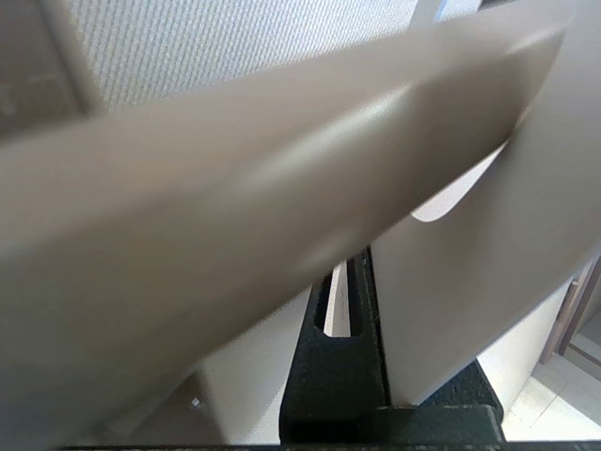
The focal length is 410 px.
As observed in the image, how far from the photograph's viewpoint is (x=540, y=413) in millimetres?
974

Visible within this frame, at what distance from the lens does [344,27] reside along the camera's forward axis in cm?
17.5

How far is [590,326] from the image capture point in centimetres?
106.0

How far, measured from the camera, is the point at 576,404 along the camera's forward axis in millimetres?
978

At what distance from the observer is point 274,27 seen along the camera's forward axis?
153mm

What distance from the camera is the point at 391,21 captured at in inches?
7.54

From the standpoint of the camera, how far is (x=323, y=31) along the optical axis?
169 mm
